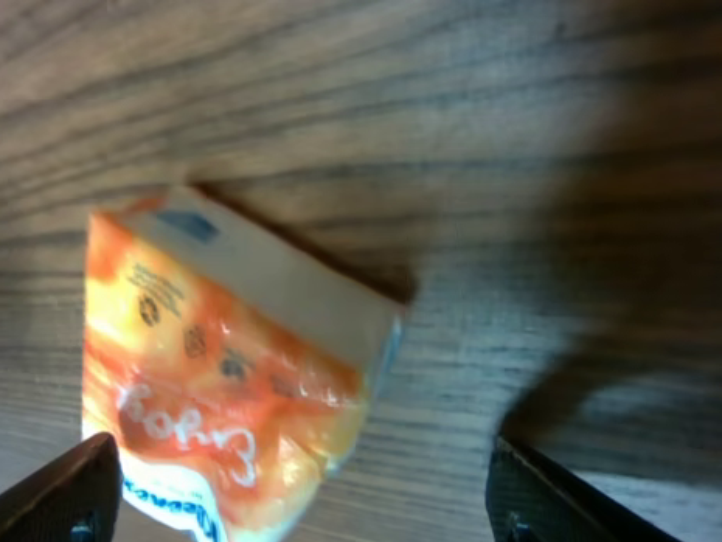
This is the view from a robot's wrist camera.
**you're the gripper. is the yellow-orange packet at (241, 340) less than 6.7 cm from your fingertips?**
Yes

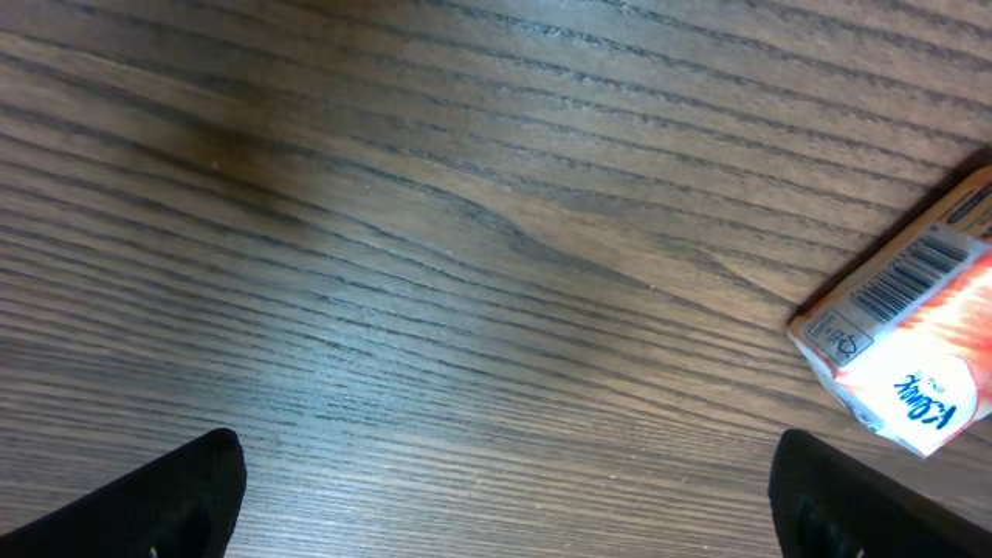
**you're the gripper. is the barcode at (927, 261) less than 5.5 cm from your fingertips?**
No

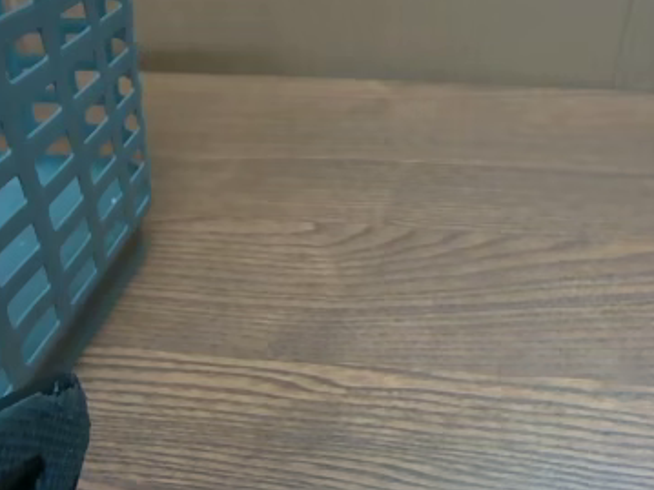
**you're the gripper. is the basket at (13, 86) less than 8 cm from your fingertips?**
No

